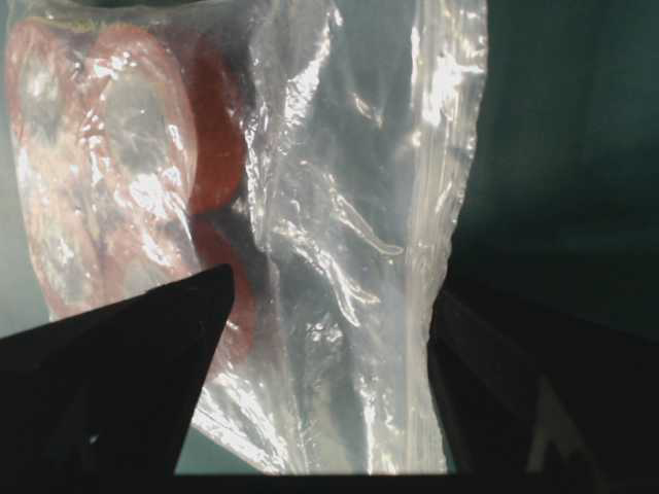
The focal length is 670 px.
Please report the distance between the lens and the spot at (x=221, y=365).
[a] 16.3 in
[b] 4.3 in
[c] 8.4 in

[c]

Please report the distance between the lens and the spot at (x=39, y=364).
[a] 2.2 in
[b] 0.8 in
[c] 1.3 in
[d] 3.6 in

[d]

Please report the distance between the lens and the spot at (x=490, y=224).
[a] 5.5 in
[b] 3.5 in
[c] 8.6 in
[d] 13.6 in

[a]

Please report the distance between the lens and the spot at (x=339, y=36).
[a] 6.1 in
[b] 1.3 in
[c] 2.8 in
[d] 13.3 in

[a]

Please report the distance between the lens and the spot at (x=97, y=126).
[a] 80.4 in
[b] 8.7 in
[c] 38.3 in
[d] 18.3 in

[b]

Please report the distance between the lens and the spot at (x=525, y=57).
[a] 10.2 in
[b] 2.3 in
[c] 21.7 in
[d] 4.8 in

[d]

